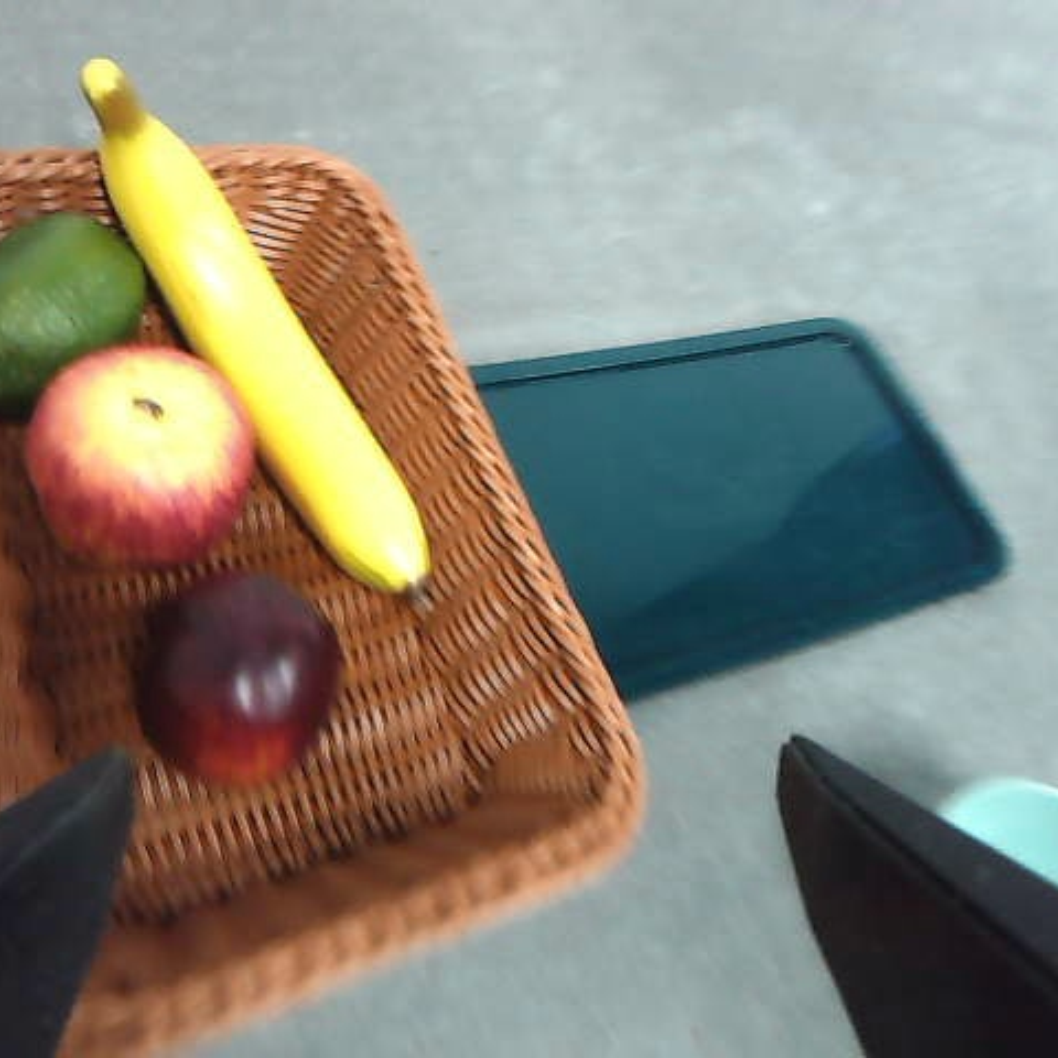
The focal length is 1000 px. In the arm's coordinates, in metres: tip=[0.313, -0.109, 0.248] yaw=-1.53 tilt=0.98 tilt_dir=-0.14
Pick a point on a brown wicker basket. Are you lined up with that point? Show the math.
Brown wicker basket: pixel (470, 781)
Spot straight below the gripper: (302, 1001)
Gap right in the picture: about 0.057 m
Gap up in the picture: about 0.081 m
Picture right, in the arm's axes = (cos(yaw), sin(yaw)) = (cos(-1.53), sin(-1.53)) = (0.041, -0.999)
Picture up, in the arm's axes = (-sin(yaw), cos(yaw)) = (0.999, 0.041)
Move = gap right * picture right + gap up * picture up = 0.057 * (0.041, -0.999) + 0.081 * (0.999, 0.041) = (0.083, -0.054) m
Target = tip + move = (0.313, -0.109) + (0.083, -0.054) = (0.396, -0.163) m
Distance to move = sqrt(0.083^2 + (-0.054)^2) = 0.099 m
Lined up (within 0.02 m)? 0.099 >= 0.02, so no
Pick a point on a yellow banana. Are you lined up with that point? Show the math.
Yellow banana: pixel (239, 325)
Spot straight below the gripper: (302, 1001)
Gap right in the picture: about -0.043 m
Gap up in the picture: about 0.215 m
Picture right, in the arm's axes = (cos(yaw), sin(yaw)) = (cos(-1.53), sin(-1.53)) = (0.041, -0.999)
Picture up, in the arm's axes = (-sin(yaw), cos(yaw)) = (0.999, 0.041)
Move = gap right * picture right + gap up * picture up = -0.043 * (0.041, -0.999) + 0.215 * (0.999, 0.041) = (0.213, 0.052) m
Target = tip + move = (0.313, -0.109) + (0.213, 0.052) = (0.526, -0.057) m
Distance to move = sqrt(0.213^2 + 0.052^2) = 0.219 m
Lined up (within 0.02 m)? 0.219 >= 0.02, so no
